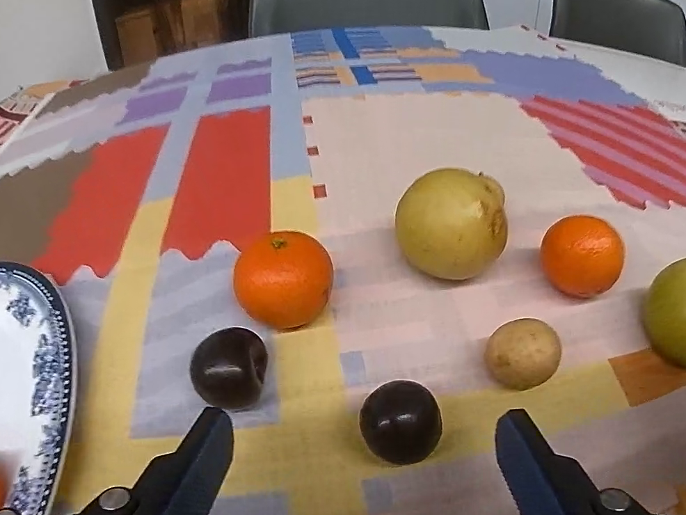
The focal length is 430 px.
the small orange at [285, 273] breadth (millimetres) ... 39
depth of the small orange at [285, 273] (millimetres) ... 158
